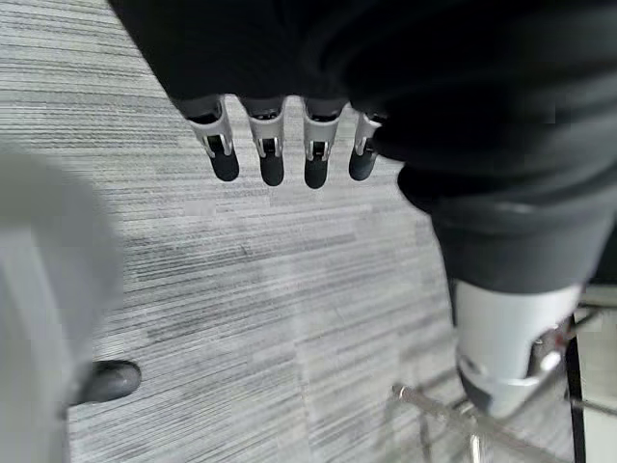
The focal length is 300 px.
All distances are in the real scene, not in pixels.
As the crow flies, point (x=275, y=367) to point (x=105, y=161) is 0.535 m.
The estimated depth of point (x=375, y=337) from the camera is 0.831 m.
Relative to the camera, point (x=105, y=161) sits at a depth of 0.556 m.
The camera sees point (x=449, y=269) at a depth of 0.067 m.
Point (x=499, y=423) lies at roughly 1.075 m from the camera.
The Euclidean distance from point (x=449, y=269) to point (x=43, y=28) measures 0.787 m.
